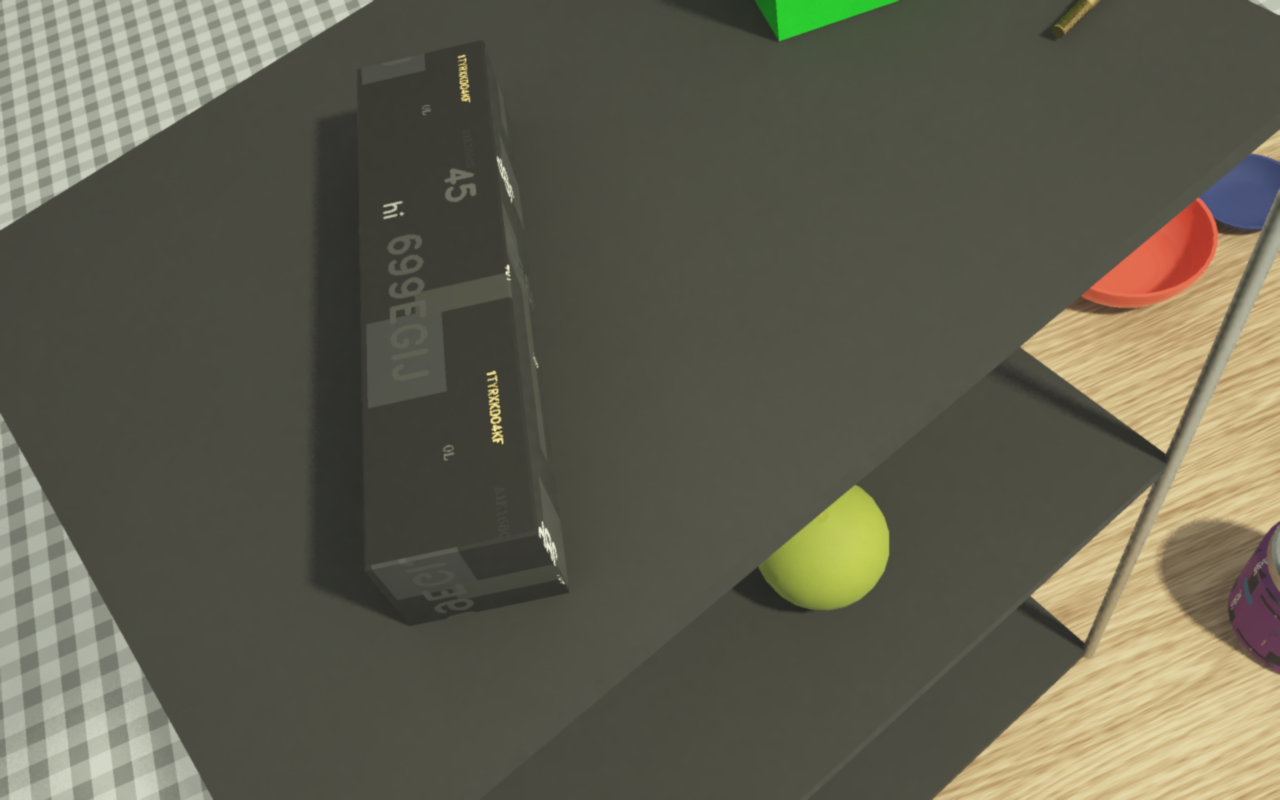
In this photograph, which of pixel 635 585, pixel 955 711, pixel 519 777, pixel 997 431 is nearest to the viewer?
pixel 635 585

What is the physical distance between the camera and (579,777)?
53.7 cm

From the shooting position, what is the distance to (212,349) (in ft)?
1.221

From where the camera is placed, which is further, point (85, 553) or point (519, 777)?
point (519, 777)

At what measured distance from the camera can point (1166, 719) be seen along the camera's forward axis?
30.12 inches

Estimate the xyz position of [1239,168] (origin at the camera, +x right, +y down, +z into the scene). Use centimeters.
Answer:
(51.3, -19.8, 98.9)

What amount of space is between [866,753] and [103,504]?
56.9 cm

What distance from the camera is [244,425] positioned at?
0.353 m

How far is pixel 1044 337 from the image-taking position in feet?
3.087

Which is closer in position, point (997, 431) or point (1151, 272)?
point (997, 431)

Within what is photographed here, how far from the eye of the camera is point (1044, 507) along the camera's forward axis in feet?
1.879

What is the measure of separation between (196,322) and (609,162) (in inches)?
5.77

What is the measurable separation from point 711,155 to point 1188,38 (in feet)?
0.525

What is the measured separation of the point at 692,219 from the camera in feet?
1.212

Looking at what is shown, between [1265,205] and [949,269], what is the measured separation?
0.775 m

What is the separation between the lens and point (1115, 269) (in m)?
0.961

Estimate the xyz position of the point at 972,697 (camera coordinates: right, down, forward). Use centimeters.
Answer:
(22.5, 20.2, 78.3)

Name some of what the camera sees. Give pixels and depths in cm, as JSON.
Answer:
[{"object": "bowl", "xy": [1245, 193], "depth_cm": 98.2}]
